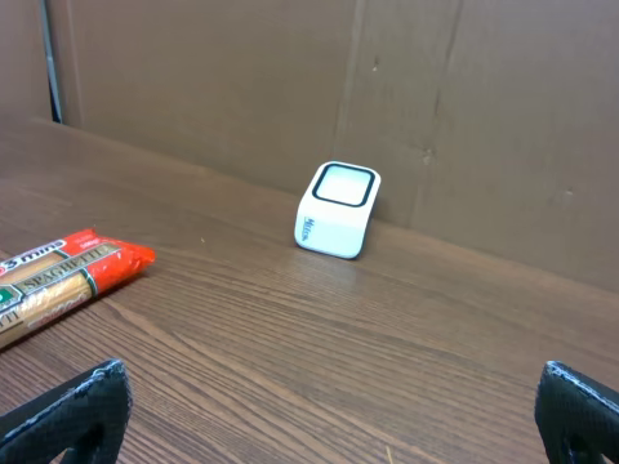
In three-dimensional space, how far apart are the spot at (154, 444) and the spot at (108, 44)? Round it. Reply in plain English.
In the real scene, the spot at (154, 444) and the spot at (108, 44) are separated by 81cm, point to point.
Is the spot at (388, 303) nearer the camera than the spot at (108, 44), or is it the reverse? Reply in plain English.
Between the spot at (388, 303) and the spot at (108, 44), the one more in the foreground is the spot at (388, 303).
What's the range from the camera to the spot at (324, 114)? Round it. Reply in plain English.
In camera coordinates, the spot at (324, 114) has a depth of 65cm.
Could you check which is nearer to the camera, the spot at (583, 221) or the spot at (154, 444)? Reply in plain English.
Comparing the spot at (583, 221) and the spot at (154, 444), the smaller distance from the camera belongs to the spot at (154, 444).
